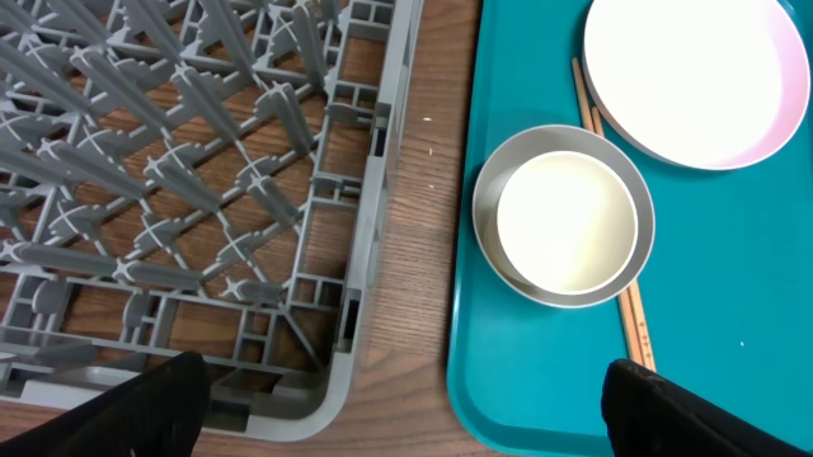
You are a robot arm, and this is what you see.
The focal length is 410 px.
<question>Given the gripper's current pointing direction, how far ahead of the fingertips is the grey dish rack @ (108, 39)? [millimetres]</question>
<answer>249mm</answer>
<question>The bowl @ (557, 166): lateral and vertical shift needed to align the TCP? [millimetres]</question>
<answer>right: 81mm / up: 5mm</answer>
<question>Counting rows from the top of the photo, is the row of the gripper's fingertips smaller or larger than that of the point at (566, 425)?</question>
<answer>smaller</answer>
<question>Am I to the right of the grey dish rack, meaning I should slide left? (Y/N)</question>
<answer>Y</answer>
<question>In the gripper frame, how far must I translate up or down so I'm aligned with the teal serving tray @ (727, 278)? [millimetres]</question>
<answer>down: 100mm</answer>
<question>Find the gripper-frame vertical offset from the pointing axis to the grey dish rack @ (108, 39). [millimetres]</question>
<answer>up: 66mm</answer>
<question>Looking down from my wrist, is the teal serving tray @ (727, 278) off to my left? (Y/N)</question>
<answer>N</answer>
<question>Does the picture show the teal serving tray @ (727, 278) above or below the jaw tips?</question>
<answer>above</answer>
